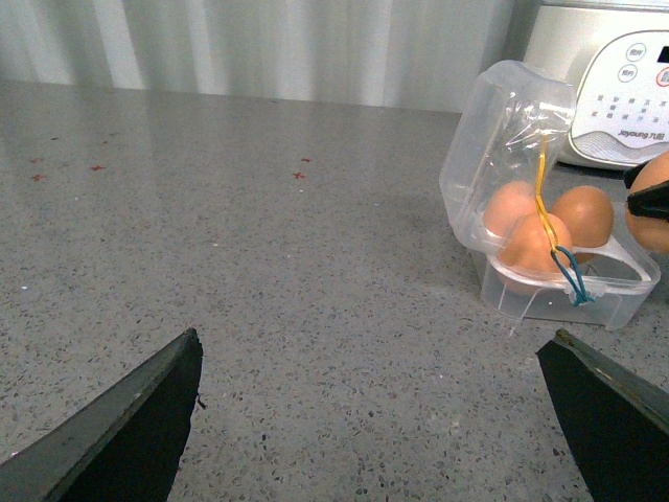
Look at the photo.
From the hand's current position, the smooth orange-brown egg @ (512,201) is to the right.
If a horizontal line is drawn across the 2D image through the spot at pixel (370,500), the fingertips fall above it.
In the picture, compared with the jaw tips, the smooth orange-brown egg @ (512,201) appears higher.
